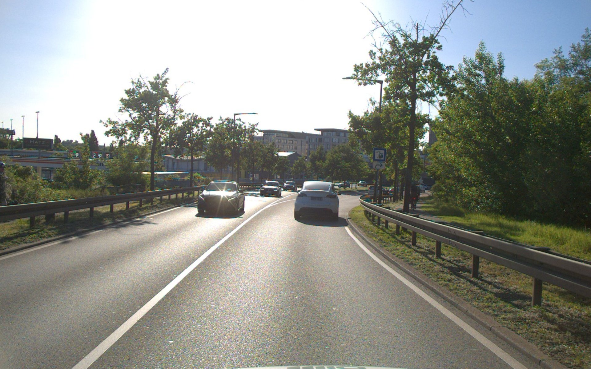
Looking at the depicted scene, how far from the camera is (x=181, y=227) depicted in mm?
16059

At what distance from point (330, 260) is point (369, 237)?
403 centimetres

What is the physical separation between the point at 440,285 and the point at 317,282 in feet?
6.11

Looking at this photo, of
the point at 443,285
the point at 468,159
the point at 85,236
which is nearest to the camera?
the point at 443,285

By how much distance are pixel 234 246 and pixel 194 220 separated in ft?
23.8

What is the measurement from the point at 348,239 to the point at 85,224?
762 cm

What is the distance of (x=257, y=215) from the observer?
890 inches

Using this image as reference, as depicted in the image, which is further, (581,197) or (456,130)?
(456,130)

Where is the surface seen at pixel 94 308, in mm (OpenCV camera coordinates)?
(-2479, 1465, 5991)

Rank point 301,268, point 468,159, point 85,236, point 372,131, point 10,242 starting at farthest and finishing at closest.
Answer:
point 372,131
point 468,159
point 85,236
point 10,242
point 301,268

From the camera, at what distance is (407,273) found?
8817 millimetres

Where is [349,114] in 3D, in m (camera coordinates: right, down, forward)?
(2.77, -3.58, 27.99)

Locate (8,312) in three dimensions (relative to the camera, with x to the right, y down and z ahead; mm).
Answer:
(-3294, 1408, 5599)

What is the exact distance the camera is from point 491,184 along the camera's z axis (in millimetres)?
23341

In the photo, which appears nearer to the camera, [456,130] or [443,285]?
[443,285]

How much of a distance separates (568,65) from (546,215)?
32.3 meters

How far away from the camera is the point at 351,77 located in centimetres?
1422

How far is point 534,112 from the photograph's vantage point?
71.9ft

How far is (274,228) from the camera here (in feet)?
55.0

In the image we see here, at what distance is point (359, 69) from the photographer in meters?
14.2

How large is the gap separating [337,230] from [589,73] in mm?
38741

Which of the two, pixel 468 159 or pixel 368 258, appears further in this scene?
pixel 468 159

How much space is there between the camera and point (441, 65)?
44.1 feet
